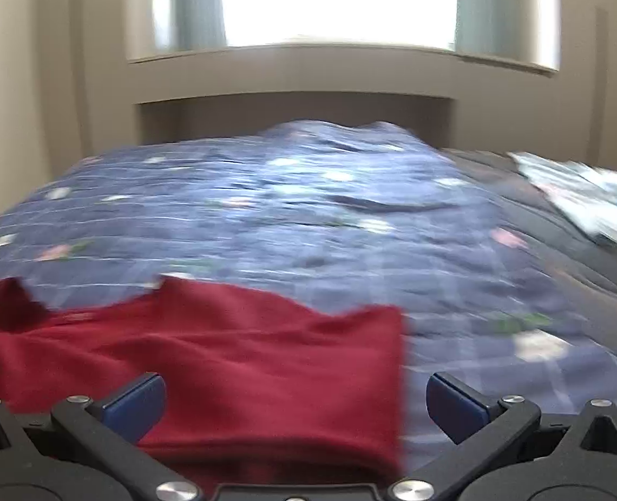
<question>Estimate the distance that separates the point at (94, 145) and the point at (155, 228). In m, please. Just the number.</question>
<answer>1.42</answer>
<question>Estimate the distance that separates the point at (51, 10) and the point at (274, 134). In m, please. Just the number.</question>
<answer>1.40</answer>
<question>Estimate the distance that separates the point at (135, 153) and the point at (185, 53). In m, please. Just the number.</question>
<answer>0.70</answer>
